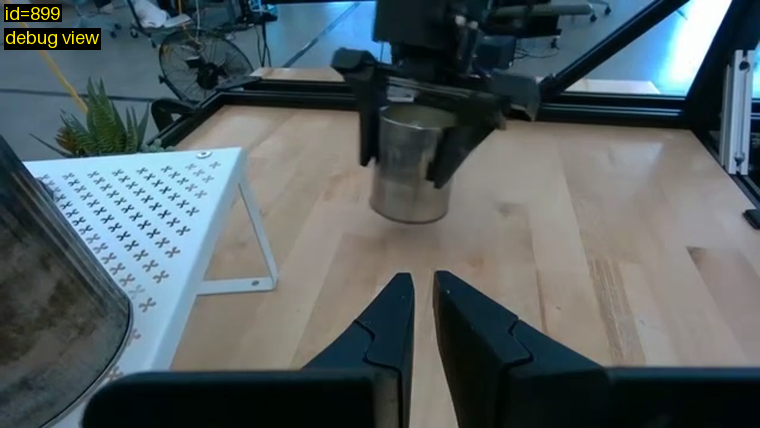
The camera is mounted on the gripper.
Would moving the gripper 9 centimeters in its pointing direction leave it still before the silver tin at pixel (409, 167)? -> Yes
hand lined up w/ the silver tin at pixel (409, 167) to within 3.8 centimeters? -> Yes
